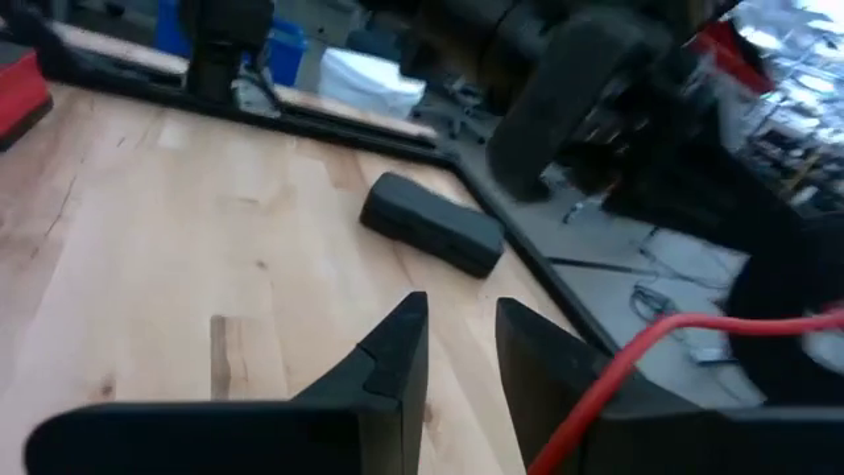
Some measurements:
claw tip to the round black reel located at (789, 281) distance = 5 inches
